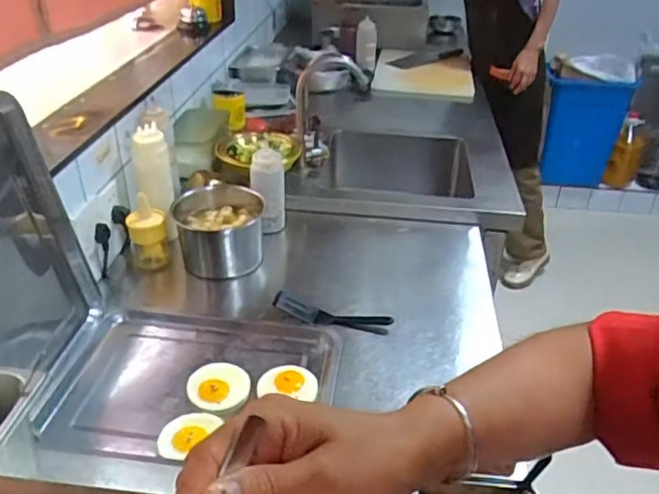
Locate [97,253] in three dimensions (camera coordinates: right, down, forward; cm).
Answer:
(-40.1, 1.1, 103.2)

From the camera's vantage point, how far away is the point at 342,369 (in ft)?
2.886

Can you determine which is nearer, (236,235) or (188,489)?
(188,489)

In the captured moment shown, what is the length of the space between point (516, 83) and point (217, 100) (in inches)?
40.60

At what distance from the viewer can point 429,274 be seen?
112.4 centimetres

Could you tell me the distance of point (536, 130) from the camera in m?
2.326

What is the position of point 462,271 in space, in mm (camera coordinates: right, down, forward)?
(253, 46, 1134)

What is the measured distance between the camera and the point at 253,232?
106.4cm

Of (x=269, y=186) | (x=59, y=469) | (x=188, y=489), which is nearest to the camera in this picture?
(x=188, y=489)

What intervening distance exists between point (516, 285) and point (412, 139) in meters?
0.931

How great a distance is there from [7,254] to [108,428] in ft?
1.320

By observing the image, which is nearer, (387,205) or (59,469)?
(59,469)

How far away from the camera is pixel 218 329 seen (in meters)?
0.942

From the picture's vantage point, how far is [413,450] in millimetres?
297

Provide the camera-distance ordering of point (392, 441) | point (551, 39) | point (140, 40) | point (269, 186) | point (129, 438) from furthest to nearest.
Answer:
point (551, 39)
point (140, 40)
point (269, 186)
point (129, 438)
point (392, 441)

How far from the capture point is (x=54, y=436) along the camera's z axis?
77.9 centimetres

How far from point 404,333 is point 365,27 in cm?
148.7

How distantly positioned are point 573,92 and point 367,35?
0.948 meters

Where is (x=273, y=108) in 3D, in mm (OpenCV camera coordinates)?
(-153, -381, 1641)

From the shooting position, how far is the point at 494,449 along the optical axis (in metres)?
0.339

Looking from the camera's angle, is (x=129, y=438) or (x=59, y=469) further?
(x=129, y=438)

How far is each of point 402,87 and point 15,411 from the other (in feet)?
5.221

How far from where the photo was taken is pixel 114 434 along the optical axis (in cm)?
77.7
